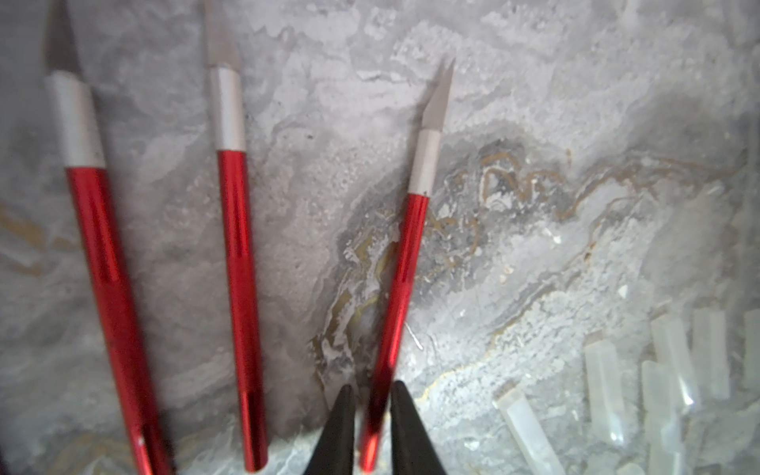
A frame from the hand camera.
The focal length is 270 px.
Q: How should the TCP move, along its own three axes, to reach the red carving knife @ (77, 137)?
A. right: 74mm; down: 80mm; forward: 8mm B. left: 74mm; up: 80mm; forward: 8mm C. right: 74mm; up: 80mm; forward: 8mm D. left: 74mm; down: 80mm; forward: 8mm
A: B.
